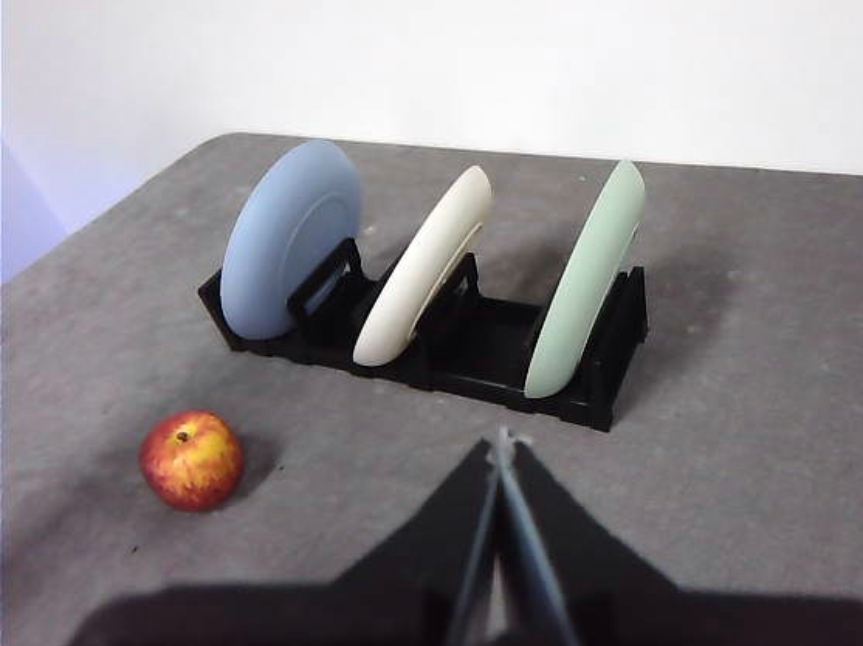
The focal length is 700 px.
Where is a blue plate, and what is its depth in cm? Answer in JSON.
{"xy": [301, 211], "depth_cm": 58.3}
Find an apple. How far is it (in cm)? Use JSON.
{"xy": [191, 459], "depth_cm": 52.5}
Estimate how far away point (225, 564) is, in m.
0.519
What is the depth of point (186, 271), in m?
0.825
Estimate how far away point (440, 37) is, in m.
0.858
